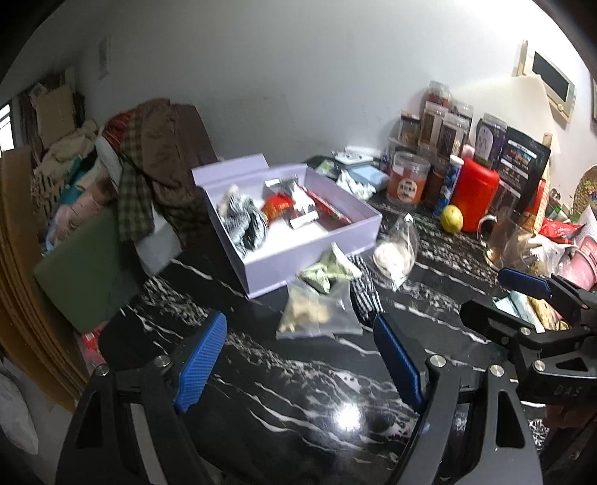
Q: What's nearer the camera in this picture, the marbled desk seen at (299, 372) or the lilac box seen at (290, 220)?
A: The marbled desk.
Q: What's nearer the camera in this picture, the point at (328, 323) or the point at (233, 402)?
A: The point at (233, 402).
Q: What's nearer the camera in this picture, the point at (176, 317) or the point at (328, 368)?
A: The point at (328, 368).
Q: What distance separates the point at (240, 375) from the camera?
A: ~0.206 m.
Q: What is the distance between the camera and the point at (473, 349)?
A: ~0.217 m.
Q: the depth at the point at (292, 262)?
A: ~0.282 m.
